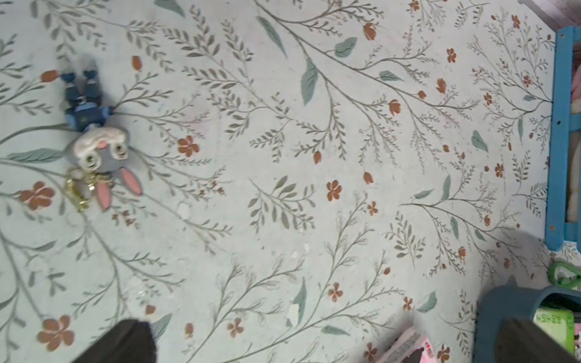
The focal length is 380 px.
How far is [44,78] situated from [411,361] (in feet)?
1.119

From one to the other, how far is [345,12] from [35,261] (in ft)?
0.974

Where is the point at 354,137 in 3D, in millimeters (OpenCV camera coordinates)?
(60, -39, 354)

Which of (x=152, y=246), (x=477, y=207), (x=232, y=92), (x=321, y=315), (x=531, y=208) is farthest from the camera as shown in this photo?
(x=531, y=208)

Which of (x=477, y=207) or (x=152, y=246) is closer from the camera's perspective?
(x=152, y=246)

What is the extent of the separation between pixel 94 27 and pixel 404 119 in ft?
0.912

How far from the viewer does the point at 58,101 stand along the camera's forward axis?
25.6 centimetres

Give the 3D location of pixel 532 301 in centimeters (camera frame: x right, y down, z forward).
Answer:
(23.5, 10.8, 36.4)

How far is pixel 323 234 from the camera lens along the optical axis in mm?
340

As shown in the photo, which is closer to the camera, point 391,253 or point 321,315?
point 321,315

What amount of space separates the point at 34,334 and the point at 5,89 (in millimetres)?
135

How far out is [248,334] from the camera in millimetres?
311

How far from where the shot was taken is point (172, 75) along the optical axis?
0.936 feet

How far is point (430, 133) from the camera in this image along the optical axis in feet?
1.302

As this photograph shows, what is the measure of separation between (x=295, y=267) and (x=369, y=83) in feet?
0.573

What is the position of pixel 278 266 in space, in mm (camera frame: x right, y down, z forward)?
(-8, 61, 322)

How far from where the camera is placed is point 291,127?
1.073 feet

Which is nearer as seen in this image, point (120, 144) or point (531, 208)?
point (120, 144)

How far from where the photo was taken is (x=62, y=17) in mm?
255

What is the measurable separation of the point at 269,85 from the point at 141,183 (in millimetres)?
118

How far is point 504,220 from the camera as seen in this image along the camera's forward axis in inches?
17.59

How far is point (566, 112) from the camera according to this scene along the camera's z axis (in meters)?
0.482

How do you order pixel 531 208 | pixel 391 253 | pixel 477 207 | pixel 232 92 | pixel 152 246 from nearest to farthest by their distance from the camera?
pixel 152 246, pixel 232 92, pixel 391 253, pixel 477 207, pixel 531 208
